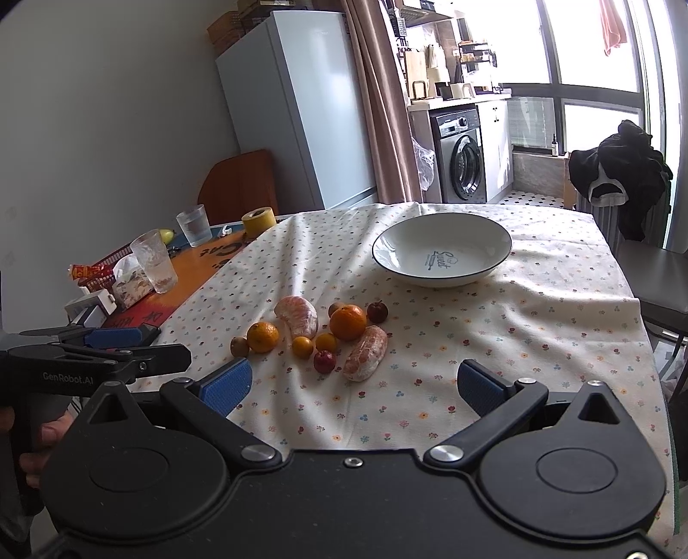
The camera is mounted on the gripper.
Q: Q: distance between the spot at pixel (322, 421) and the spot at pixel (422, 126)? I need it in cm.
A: 171 cm
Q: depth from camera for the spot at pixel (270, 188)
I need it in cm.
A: 124 cm
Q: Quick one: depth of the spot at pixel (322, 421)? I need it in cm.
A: 28 cm
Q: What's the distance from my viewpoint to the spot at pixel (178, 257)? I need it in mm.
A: 779 mm
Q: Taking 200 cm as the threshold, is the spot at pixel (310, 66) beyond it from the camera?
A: no
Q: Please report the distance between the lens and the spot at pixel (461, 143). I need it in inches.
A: 71 in
